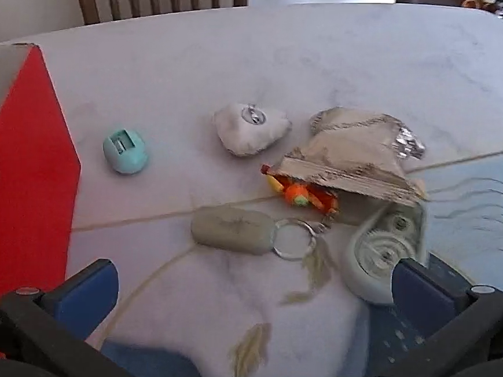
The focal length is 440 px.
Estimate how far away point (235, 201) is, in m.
0.29
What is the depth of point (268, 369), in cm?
20.9
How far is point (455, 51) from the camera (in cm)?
44.9
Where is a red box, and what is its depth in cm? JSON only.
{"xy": [18, 179], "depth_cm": 19.5}
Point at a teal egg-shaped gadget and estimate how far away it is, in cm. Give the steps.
Position in the image: (125, 152)
Edges: (105, 159), (145, 146)
Span in pixels = √((145 - 105)² + (159 - 146)²) = 42 px
Actual span ≈ 3.0 cm
Depth = focal length · actual span / span in pixels = 440 · 3.0 / 42 = 31.4 cm
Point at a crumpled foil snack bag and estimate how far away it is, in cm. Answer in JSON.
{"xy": [353, 156], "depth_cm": 27.1}
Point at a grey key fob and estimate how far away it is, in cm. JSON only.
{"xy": [232, 231], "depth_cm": 25.4}
